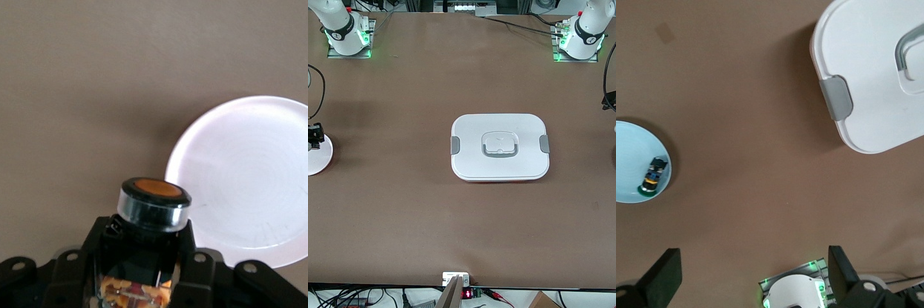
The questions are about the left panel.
(1) How wide does the orange switch at pixel column 153, row 207 measure?
Solution: 3.3 cm.
